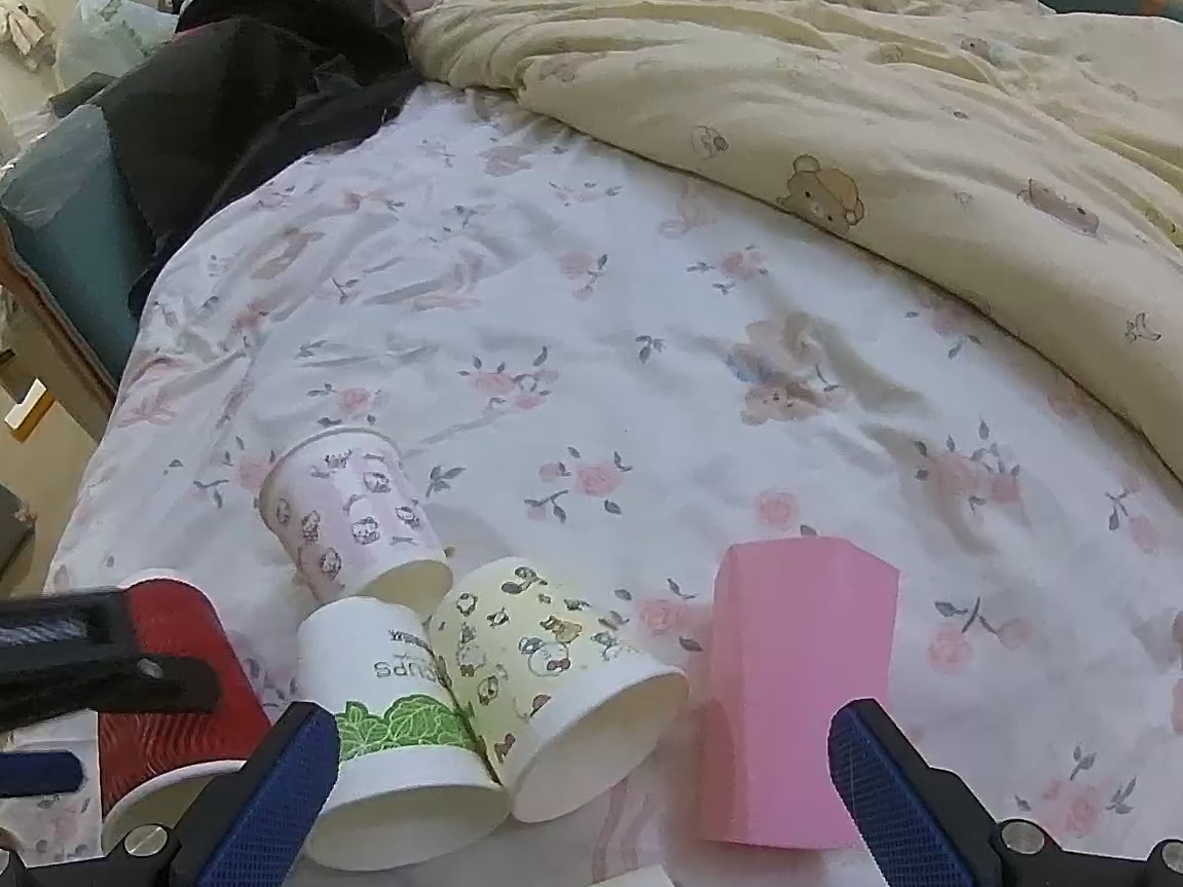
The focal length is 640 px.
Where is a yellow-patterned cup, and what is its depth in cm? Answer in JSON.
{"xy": [565, 708], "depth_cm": 16.9}
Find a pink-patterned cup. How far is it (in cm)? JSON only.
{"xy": [342, 509], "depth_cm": 22.9}
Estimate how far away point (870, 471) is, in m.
0.269
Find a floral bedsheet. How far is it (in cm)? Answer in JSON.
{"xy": [622, 369], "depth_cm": 32.7}
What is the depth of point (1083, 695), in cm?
18.8
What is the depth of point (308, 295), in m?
0.397
